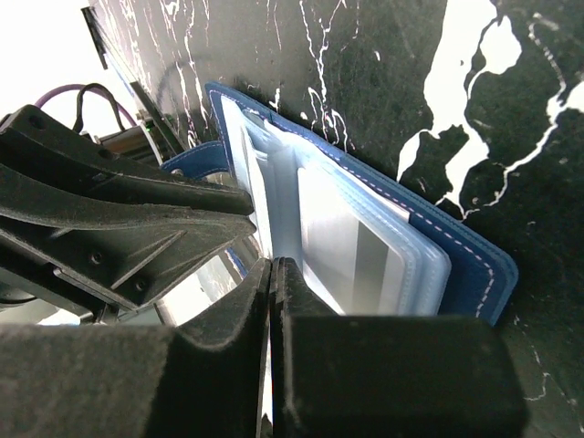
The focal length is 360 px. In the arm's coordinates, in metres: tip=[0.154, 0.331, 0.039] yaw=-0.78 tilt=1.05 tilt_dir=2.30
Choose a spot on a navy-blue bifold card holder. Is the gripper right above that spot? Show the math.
Navy-blue bifold card holder: pixel (374, 248)
Spot straight below the gripper: (307, 247)
Offset right in the picture ≈ 0.036 m
Offset up in the picture ≈ 0.039 m
Picture right, in the arm's axes = (cos(yaw), sin(yaw)) = (cos(-0.78), sin(-0.78)) = (0.711, -0.703)
Picture up, in the arm's axes = (-sin(yaw), cos(yaw)) = (0.703, 0.711)
Move = offset right · picture right + offset up · picture up = 0.036 · (0.711, -0.703) + 0.039 · (0.703, 0.711) = (0.053, 0.002) m
Goal = tip + move = (0.154, 0.331) + (0.053, 0.002) = (0.207, 0.333) m
Distance to move = √(0.053² + 0.002²) = 0.053 m
Lined up (within 0.02 m)? 0.053 ≥ 0.02, so no
